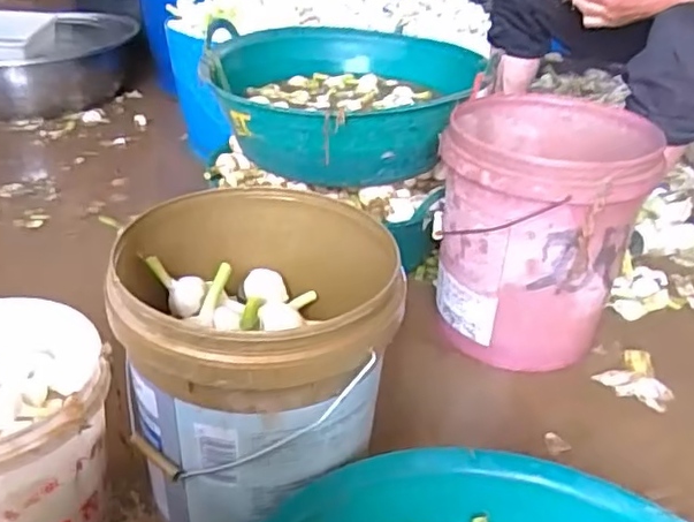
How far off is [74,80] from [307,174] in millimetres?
1023

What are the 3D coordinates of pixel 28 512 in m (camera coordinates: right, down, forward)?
(-0.330, 0.260, 0.694)

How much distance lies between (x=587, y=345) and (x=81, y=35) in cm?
163.9

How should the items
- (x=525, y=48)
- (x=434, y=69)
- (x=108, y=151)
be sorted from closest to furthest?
(x=434, y=69)
(x=525, y=48)
(x=108, y=151)

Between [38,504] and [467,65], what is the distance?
1.020 m

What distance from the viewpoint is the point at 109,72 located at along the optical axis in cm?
188.5

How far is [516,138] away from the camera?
1.157 meters

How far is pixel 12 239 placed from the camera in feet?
4.644

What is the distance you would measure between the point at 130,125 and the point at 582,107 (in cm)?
119.7

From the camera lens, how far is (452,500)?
2.493 feet

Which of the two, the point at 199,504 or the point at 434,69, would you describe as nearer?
the point at 199,504

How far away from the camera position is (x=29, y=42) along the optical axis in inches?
69.30

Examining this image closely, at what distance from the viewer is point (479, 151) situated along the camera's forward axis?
0.961 metres

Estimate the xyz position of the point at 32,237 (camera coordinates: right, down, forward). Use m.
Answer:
(-0.668, -0.049, 1.429)

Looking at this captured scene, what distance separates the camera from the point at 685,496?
950 mm

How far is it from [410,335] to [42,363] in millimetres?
590

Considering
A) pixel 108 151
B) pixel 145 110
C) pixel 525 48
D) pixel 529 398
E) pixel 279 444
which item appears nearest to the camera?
pixel 279 444

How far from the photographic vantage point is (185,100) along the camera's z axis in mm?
1535

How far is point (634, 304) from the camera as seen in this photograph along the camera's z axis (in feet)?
4.170

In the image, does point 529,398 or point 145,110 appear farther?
point 145,110

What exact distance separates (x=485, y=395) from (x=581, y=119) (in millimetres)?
461

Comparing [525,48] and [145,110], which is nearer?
[525,48]

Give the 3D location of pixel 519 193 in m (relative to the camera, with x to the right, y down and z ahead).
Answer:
(0.227, -0.090, 0.943)
